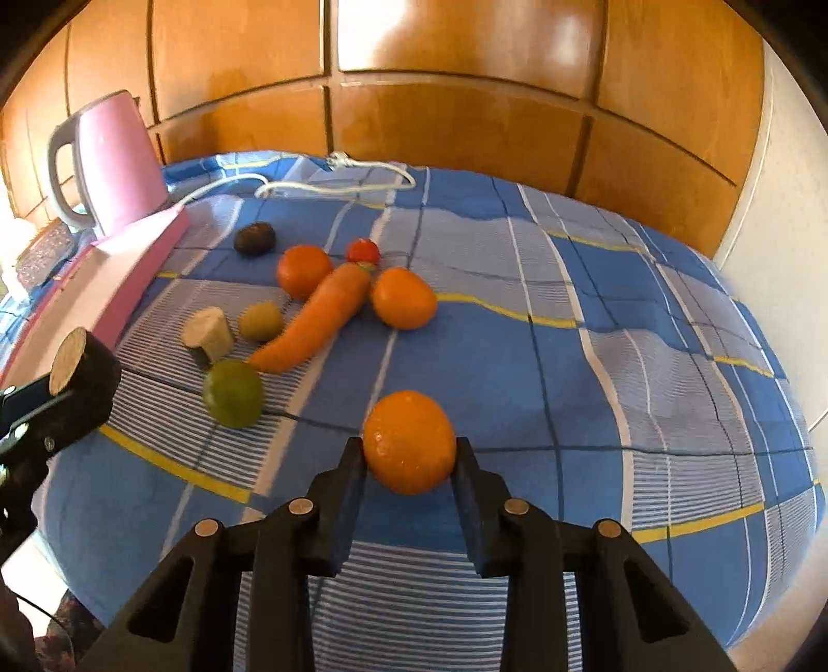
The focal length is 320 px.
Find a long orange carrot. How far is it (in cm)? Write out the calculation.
Position in the image: (340, 295)
Edge pixels: (301, 310), (330, 338)
Span in the image = sqrt((330 - 301)^2 + (338 - 310)^2) = 40 px
Actual span: about 2.4 cm
Depth = focal length * actual span / span in the image = 320 * 2.4 / 40 = 19.2 cm
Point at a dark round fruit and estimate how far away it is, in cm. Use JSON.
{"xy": [257, 239], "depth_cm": 24.8}
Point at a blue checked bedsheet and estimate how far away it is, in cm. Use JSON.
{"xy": [602, 371], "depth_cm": 17.5}
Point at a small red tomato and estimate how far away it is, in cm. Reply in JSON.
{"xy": [363, 250], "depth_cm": 23.0}
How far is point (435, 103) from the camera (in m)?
0.35
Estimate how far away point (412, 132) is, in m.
0.39
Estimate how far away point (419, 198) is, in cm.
33.3
